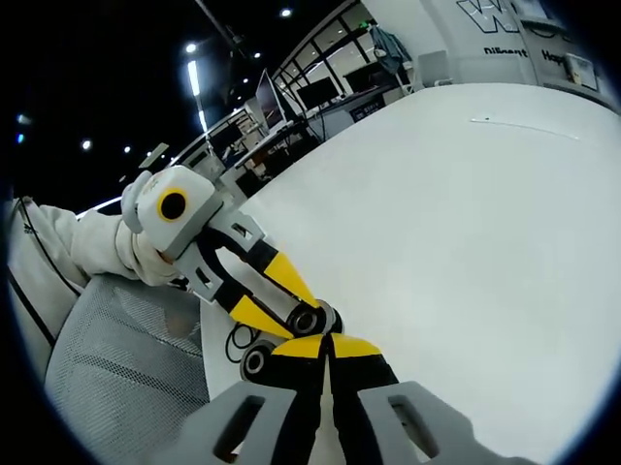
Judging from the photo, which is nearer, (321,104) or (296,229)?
(296,229)

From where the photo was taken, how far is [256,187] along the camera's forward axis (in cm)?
379.5

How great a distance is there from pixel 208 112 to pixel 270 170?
2527 mm

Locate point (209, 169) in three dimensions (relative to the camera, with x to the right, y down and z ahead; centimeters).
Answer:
(-269.3, -167.9, 426.7)

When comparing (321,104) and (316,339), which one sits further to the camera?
(321,104)

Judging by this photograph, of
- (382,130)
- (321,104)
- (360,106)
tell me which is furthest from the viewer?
(321,104)

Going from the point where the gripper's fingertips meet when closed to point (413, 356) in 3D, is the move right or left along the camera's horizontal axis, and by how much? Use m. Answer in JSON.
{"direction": "right", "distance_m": 0.052}

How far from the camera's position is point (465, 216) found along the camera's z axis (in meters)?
0.148

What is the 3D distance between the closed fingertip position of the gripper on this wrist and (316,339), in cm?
3.4

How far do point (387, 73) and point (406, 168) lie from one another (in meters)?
2.449

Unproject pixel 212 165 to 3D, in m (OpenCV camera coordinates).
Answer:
(-2.592, -1.768, 4.269)

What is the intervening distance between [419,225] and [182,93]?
14.491 feet

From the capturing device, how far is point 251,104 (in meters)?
4.178

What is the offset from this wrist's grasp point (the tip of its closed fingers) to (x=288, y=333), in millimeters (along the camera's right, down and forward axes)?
(-26, 4, 3)

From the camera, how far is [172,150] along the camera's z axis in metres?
4.022

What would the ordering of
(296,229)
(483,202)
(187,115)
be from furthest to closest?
(187,115) > (296,229) > (483,202)

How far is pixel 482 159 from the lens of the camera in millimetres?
182

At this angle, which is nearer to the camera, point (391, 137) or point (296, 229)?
point (296, 229)

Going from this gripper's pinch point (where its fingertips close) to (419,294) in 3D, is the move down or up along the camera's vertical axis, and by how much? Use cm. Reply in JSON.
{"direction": "up", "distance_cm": 2.2}

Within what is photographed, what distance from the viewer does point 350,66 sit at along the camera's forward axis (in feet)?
9.030

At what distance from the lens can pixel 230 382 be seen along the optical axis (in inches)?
5.66

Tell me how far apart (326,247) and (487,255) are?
157 mm

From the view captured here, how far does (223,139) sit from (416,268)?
3.879m

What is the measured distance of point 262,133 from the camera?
13.099 feet

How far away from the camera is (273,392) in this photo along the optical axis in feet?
0.164

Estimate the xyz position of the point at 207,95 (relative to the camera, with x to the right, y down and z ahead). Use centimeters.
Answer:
(-239.5, -303.1, 307.7)

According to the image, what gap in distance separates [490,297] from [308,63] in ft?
16.486
